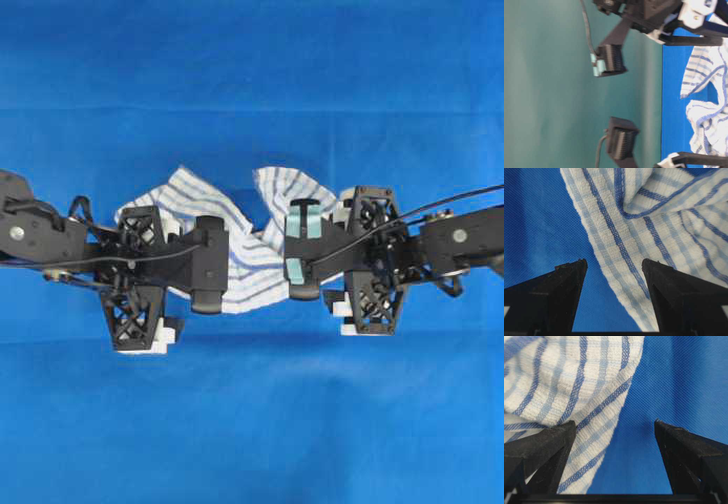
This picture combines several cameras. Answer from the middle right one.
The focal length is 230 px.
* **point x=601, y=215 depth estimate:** 17.3 centimetres.
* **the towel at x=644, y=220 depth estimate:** 17.6 centimetres.
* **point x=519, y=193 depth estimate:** 17.0 centimetres.
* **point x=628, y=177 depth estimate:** 15.7 centimetres.
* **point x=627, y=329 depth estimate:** 19.6 centimetres.
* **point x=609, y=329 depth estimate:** 19.5 centimetres.
